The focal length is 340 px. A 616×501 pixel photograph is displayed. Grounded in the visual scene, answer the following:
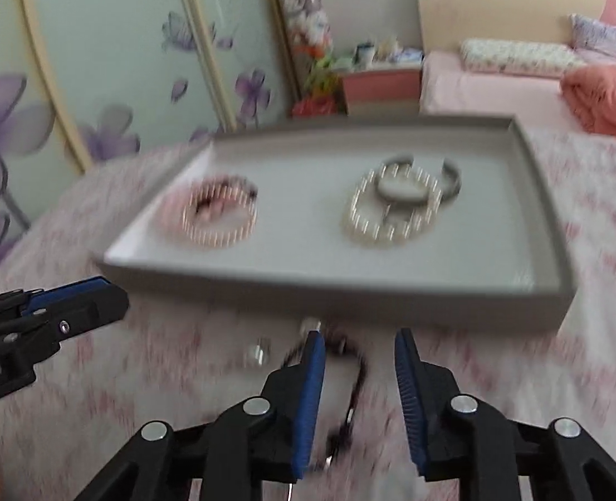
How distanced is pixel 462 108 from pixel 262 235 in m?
1.125

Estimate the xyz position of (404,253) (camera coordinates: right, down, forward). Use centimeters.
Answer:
(5.9, 0.2, 20.5)

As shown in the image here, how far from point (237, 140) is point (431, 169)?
21.7 centimetres

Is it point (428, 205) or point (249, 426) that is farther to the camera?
point (428, 205)

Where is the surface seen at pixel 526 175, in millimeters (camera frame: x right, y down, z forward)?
(158, -56, 212)

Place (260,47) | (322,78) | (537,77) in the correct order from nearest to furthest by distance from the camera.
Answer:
(537,77) → (260,47) → (322,78)

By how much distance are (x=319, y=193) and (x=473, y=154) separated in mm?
141

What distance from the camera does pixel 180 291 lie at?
0.211 m

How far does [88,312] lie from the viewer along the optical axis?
0.450 feet

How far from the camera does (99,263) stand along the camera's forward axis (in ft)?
0.771

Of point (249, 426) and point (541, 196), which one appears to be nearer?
point (249, 426)

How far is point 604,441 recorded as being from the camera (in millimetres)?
89

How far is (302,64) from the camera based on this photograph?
196.9cm

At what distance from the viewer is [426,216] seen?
212 mm

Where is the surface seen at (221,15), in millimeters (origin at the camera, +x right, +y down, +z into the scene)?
(-480, -1159, 1390)

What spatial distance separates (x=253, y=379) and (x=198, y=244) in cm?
13.7

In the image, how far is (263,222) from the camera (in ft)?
0.878

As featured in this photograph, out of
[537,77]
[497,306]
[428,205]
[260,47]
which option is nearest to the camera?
[497,306]

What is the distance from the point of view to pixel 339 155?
1.046 ft

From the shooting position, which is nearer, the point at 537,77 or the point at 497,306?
the point at 497,306

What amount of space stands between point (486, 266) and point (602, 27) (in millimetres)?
2153

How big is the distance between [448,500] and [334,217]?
0.647 feet

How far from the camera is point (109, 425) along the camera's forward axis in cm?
16.3
